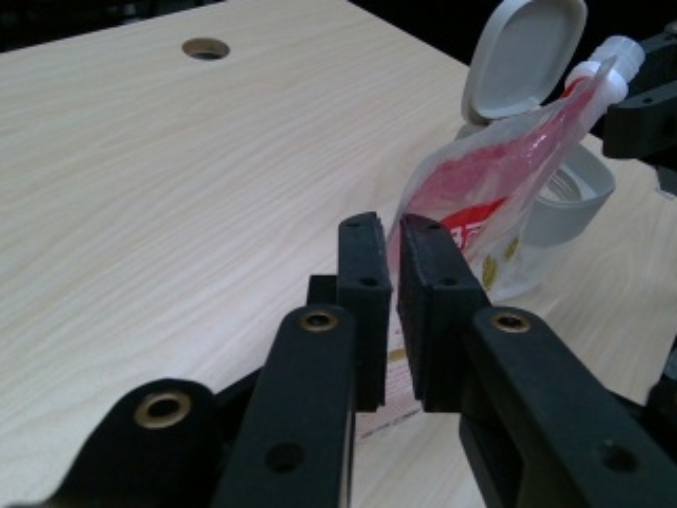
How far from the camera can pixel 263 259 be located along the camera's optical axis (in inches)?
12.89

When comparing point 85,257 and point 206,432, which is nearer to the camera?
point 206,432

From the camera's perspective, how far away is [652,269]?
0.382 metres

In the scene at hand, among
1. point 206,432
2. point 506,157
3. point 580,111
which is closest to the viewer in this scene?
point 206,432

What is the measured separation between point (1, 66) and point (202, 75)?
0.172m

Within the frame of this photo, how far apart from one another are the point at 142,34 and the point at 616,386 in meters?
0.549

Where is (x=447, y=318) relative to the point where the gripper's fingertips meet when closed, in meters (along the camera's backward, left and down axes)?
(0.030, -0.004, 0.009)

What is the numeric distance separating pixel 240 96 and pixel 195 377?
29.1 centimetres

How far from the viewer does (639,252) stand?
393mm

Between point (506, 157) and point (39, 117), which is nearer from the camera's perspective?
point (506, 157)

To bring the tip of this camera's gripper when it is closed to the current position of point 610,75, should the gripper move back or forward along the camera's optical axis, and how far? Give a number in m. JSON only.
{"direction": "forward", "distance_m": 0.047}

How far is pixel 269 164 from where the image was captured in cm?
39.4

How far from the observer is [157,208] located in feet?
1.126

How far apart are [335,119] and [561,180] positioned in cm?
23.0

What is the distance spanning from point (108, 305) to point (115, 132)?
17.5 centimetres

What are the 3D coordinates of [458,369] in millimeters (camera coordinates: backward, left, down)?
(-82, -22, 21)

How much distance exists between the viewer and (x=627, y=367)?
1.028 feet

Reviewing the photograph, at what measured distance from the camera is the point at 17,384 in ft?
0.822

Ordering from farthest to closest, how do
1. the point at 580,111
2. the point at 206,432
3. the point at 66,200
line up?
1. the point at 66,200
2. the point at 580,111
3. the point at 206,432

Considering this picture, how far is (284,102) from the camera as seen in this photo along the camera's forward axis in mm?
456

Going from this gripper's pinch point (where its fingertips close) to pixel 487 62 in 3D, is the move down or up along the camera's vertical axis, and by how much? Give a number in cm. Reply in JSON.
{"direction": "up", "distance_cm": 11.1}

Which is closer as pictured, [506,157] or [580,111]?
[506,157]

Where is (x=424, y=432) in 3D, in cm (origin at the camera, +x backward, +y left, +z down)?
(-26.3, -5.0, 10.3)

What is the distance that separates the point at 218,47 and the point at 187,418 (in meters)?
0.534

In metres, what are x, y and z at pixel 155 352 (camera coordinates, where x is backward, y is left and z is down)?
(-0.272, 0.106, 0.057)

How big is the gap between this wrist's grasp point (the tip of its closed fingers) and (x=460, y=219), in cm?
2.6

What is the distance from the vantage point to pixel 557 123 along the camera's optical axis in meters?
0.127
